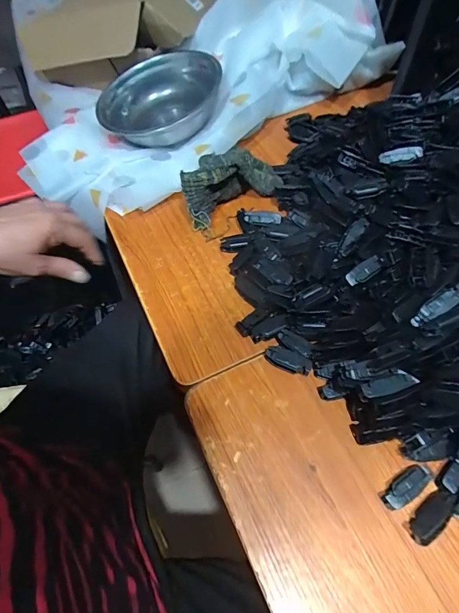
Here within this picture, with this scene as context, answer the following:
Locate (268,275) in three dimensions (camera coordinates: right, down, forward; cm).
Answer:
(4.7, -3.8, 44.2)

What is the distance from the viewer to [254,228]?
0.476 m

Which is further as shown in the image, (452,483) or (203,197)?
(203,197)

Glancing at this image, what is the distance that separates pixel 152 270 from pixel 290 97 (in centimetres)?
42.1

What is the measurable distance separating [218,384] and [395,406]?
169mm

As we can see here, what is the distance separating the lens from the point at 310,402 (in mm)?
371

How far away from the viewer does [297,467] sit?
339 millimetres

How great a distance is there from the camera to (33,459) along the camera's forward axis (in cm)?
38.8

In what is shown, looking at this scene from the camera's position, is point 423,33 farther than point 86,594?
Yes

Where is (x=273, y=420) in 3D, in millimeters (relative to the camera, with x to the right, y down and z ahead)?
(43, 112, 360)

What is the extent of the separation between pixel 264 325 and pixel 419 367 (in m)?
0.156

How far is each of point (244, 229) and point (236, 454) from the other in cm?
28.4

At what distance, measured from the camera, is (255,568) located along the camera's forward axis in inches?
11.78

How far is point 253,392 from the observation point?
1.232ft

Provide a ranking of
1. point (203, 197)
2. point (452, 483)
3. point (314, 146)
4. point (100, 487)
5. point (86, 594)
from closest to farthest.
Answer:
point (86, 594) < point (452, 483) < point (100, 487) < point (203, 197) < point (314, 146)

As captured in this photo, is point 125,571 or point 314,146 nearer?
point 125,571

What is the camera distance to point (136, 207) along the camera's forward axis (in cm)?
52.7

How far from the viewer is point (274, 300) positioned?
1.365 feet

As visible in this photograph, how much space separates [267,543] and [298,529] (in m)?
0.029

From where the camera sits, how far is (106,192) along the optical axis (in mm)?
506

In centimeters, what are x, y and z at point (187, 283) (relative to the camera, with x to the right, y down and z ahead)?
(-5.2, -2.8, 45.0)

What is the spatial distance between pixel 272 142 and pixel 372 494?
52.8 centimetres

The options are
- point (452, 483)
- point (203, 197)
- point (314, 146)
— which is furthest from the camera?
point (314, 146)
